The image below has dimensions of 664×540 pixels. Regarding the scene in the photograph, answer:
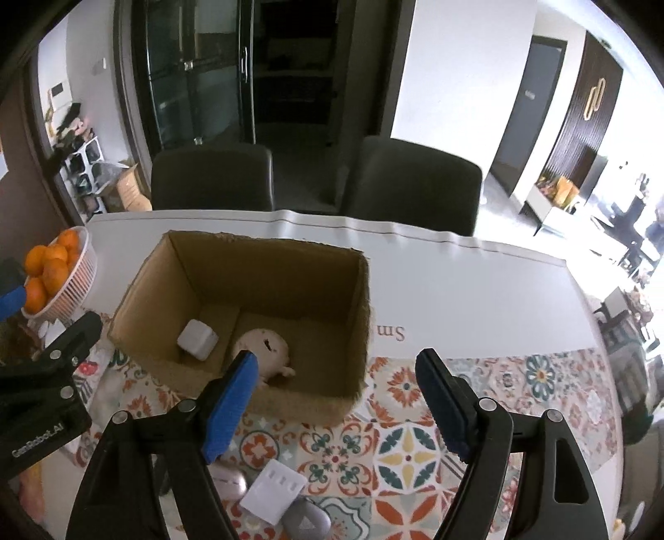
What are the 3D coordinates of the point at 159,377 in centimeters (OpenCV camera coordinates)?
(-18.7, 9.7, 21.2)

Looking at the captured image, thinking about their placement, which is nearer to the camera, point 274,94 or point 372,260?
point 372,260

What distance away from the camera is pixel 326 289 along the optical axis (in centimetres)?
29.3

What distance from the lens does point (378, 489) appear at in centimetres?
23.3

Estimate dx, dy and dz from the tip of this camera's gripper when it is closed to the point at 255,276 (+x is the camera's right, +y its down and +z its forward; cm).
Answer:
(-9.4, -4.8, 16.0)

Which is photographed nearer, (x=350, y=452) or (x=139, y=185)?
(x=350, y=452)

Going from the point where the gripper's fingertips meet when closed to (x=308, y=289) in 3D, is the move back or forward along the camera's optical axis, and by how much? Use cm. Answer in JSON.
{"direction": "forward", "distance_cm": 16.9}

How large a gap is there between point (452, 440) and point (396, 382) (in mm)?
270

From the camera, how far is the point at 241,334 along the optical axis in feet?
1.11

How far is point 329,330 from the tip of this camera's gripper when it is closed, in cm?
22.2

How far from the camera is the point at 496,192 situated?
2.35 m

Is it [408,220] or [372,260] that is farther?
[408,220]

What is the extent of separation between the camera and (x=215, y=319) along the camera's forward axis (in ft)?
1.12

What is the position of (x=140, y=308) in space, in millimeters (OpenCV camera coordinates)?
(-206, 24, 213)

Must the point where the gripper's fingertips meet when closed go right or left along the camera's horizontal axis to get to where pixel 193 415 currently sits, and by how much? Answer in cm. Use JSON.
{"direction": "left", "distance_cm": 4.8}

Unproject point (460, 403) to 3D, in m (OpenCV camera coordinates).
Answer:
(0.042, 0.039, 0.072)

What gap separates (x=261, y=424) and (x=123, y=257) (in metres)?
0.46

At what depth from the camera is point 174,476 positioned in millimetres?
42

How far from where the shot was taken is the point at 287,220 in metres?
0.50

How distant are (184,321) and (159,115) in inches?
61.91

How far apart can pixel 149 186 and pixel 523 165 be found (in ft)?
11.39

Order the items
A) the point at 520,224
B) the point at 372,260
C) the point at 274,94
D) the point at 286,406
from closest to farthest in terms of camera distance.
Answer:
the point at 286,406, the point at 372,260, the point at 520,224, the point at 274,94

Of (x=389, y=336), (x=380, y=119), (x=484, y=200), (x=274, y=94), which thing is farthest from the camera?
(x=274, y=94)

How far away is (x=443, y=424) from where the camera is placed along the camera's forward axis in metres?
0.08

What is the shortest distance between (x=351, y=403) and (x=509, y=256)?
0.56 m

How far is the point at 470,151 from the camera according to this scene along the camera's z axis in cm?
110.0

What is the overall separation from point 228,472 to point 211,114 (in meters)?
1.58
